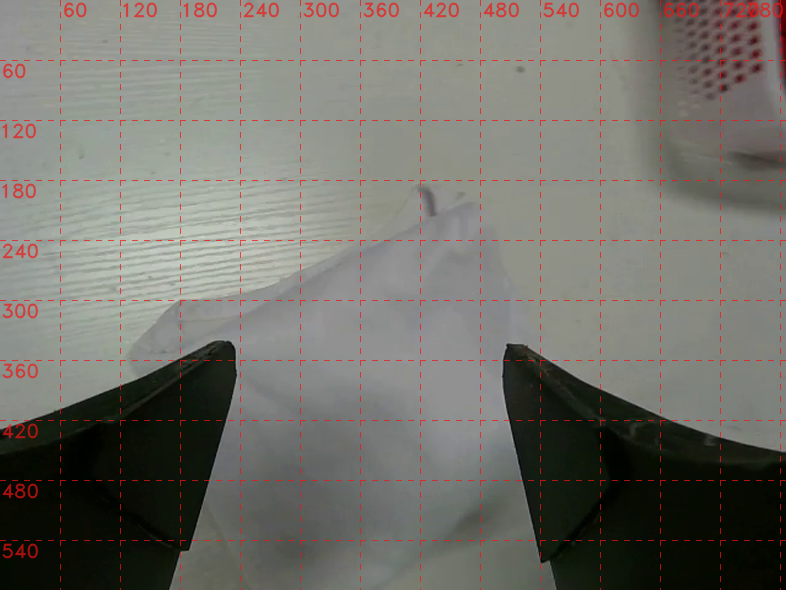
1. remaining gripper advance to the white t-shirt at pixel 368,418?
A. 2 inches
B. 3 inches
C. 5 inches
A
